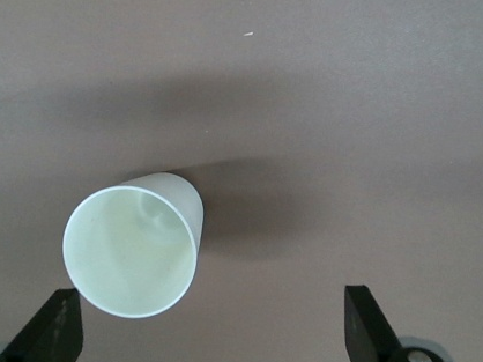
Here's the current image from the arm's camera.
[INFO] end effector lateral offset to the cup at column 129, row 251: 6 centimetres left
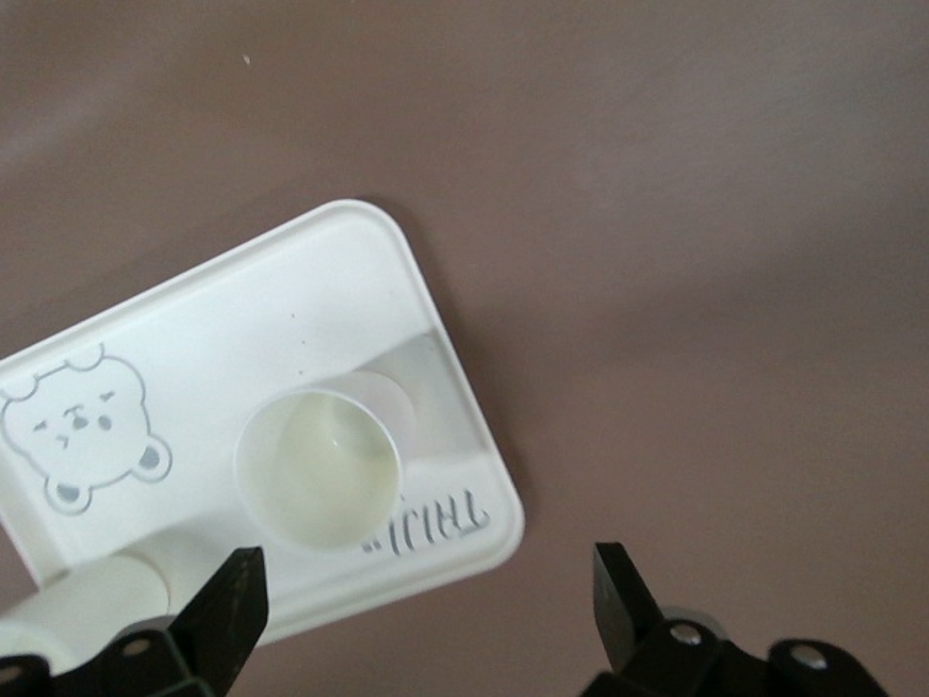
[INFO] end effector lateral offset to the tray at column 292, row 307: 8 centimetres left
